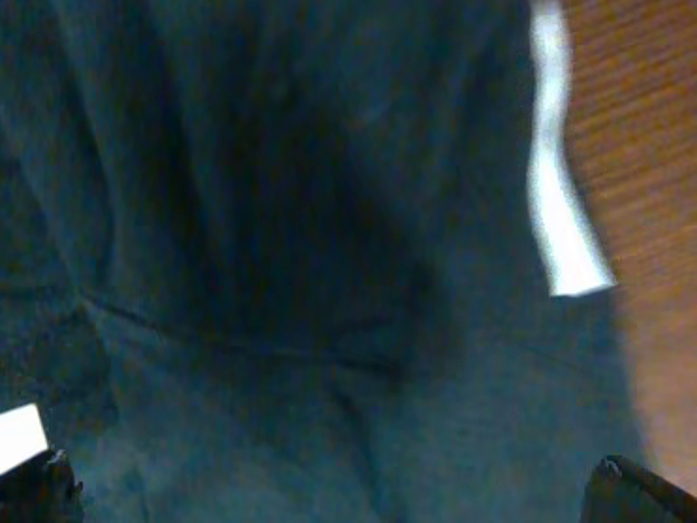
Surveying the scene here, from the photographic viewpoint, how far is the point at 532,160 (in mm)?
164

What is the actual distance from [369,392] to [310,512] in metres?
0.03

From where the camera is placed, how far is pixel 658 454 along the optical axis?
0.17 m

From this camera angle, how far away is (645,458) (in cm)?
16.5

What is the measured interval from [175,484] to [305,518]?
3.2 centimetres

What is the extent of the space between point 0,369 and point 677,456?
174 millimetres

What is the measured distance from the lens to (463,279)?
0.521 ft

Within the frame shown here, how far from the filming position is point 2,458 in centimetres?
13.7

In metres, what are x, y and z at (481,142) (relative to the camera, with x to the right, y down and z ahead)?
(0.035, -0.031, 0.162)

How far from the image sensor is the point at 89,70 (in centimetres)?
14.5

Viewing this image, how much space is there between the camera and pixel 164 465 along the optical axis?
5.64 inches

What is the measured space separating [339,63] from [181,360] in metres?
0.09

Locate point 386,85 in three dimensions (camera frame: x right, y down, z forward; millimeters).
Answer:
(10, -45, 158)

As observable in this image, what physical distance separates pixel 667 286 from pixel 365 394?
8.9cm

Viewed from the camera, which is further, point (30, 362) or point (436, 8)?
point (436, 8)

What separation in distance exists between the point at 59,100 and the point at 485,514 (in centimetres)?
14.8

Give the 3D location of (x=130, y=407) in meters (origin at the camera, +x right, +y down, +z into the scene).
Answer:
(-0.052, 0.035, 0.144)

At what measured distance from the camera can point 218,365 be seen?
0.15 metres

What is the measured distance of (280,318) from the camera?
5.94 inches

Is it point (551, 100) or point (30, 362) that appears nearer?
point (30, 362)

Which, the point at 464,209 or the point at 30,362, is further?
the point at 464,209
